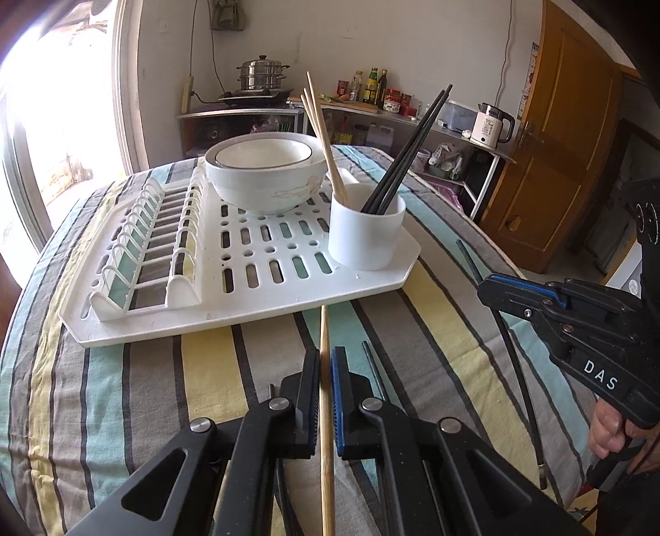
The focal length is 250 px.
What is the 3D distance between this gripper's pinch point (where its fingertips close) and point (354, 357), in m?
0.07

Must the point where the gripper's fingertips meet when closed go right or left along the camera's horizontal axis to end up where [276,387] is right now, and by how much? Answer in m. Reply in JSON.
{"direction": "left", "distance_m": 0.035}

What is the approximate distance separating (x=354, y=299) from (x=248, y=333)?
0.320 ft

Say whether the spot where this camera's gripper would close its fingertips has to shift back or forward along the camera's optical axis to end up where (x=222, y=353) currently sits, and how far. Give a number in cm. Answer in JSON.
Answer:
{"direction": "forward", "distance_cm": 4.7}

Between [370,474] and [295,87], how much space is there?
1803 millimetres

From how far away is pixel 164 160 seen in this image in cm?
106.7

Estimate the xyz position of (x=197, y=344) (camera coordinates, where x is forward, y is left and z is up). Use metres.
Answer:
(0.179, 0.103, -0.044)

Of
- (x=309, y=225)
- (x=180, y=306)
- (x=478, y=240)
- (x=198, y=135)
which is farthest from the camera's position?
(x=198, y=135)

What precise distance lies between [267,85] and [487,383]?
1529 millimetres

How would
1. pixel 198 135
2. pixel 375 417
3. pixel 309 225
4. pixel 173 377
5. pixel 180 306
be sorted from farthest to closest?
pixel 198 135 > pixel 309 225 > pixel 180 306 > pixel 173 377 > pixel 375 417

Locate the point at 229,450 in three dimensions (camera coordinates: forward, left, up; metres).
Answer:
(0.064, 0.031, -0.051)

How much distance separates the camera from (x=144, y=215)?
26.6 cm

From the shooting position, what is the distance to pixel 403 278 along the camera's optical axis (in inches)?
9.04

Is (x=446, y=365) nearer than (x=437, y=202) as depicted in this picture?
Yes

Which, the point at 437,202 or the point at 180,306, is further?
the point at 437,202

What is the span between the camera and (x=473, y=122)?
101.6 cm

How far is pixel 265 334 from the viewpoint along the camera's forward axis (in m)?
0.20

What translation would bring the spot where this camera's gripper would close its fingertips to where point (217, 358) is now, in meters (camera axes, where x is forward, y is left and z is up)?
(0.044, 0.083, -0.018)

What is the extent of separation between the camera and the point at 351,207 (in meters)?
0.24

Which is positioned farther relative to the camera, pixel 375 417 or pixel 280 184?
pixel 280 184

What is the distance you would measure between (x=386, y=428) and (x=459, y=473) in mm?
28

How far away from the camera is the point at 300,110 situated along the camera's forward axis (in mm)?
989

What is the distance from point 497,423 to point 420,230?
259mm

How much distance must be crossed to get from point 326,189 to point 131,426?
1.200 feet

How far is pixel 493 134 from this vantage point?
2.896 feet

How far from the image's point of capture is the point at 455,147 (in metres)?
1.21

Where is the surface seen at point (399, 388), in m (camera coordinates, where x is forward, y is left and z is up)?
(0.175, -0.055, -0.075)
